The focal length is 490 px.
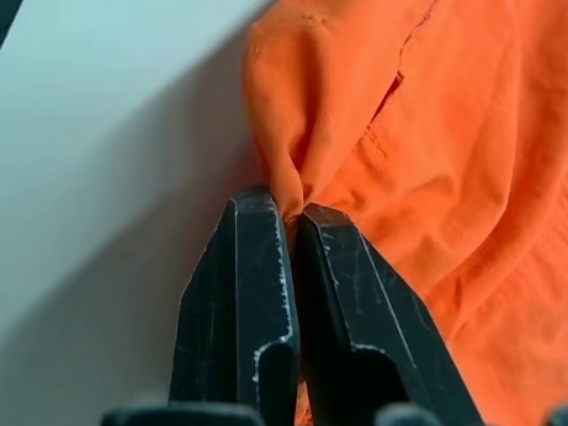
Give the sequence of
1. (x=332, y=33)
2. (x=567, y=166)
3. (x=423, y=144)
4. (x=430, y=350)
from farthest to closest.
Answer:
(x=567, y=166) → (x=423, y=144) → (x=332, y=33) → (x=430, y=350)

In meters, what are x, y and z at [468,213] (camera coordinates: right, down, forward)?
(0.052, 0.000, 0.142)

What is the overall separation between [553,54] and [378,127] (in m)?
0.117

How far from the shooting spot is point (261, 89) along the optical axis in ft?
0.308

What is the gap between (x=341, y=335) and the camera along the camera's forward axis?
6.4 cm

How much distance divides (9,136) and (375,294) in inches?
3.52

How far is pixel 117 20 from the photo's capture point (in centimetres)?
12.1

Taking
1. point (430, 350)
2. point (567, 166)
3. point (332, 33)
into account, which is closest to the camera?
point (430, 350)

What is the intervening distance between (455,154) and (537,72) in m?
0.074

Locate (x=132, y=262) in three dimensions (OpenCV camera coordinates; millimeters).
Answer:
(-38, 12, 122)

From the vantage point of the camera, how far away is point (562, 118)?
7.41 inches

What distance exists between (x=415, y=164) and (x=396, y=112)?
1.5 centimetres

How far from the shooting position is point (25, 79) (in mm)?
109

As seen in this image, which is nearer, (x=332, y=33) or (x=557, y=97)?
(x=332, y=33)

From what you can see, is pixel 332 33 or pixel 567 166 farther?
pixel 567 166

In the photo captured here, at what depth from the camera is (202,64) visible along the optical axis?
0.442ft

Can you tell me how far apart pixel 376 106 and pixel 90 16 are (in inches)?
2.97

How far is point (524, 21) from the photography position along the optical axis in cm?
19.3

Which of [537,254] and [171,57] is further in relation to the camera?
[537,254]

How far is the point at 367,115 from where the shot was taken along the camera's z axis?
0.115 m

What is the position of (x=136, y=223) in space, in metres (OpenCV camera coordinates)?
(-0.038, 0.002, 0.123)

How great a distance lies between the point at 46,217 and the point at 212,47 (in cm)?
6.5

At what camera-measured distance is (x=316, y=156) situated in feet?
0.314
